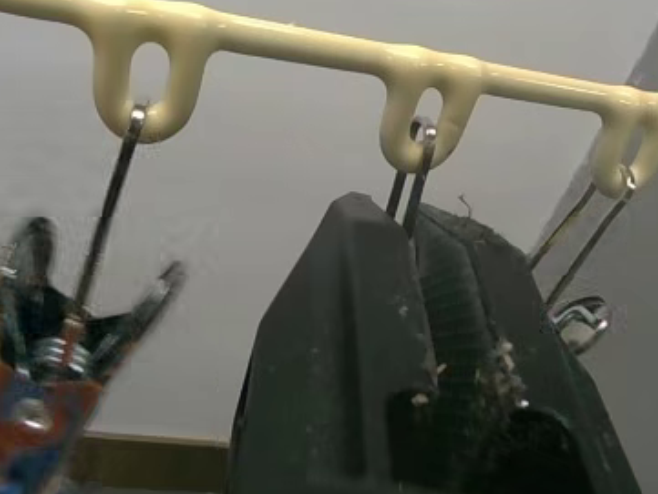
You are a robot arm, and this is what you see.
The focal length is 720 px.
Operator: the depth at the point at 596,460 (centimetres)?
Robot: 6.5
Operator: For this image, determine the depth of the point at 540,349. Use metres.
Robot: 0.072
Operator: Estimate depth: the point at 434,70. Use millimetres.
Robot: 131
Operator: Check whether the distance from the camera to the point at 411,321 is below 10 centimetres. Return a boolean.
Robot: True
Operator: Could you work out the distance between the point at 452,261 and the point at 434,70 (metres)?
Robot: 0.060
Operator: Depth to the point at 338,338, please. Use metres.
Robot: 0.069
